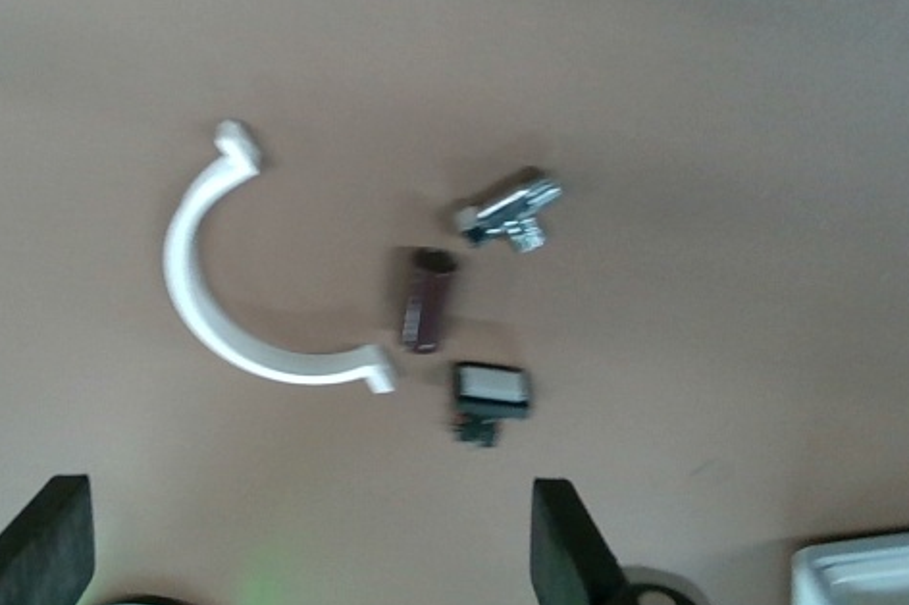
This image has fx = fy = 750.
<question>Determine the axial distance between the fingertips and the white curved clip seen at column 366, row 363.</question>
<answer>318 millimeters</answer>
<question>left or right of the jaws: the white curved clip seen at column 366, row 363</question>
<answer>right</answer>
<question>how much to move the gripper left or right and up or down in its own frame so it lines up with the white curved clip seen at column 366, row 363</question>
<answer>right: 15 millimeters, down: 47 millimeters</answer>
